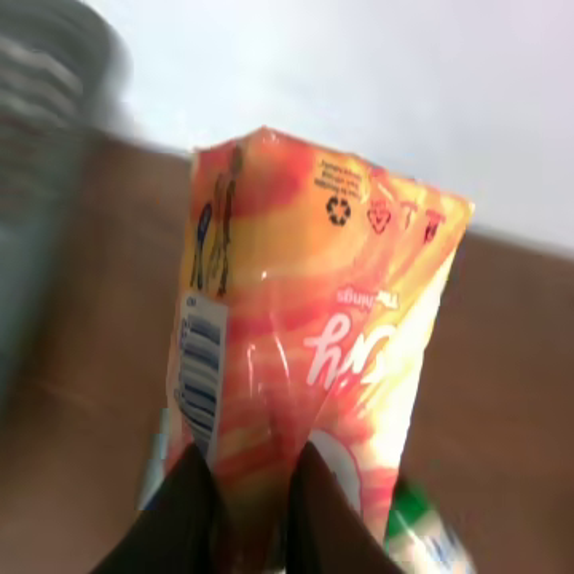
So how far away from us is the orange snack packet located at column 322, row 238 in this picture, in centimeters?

7.7 cm

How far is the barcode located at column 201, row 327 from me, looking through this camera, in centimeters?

8.2 cm

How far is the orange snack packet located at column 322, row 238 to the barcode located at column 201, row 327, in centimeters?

2.3 cm

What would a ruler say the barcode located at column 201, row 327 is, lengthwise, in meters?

0.024 m

